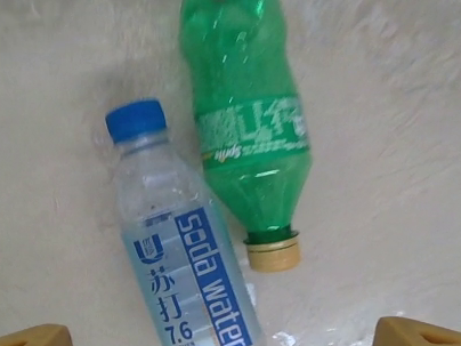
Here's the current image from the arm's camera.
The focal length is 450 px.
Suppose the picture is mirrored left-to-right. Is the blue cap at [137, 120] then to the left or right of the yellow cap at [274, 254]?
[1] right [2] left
1
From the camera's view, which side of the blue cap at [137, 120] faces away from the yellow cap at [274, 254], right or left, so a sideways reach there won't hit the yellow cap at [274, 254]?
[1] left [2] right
1
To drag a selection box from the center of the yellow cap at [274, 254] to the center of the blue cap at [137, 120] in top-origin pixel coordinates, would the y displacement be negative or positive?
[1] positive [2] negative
2
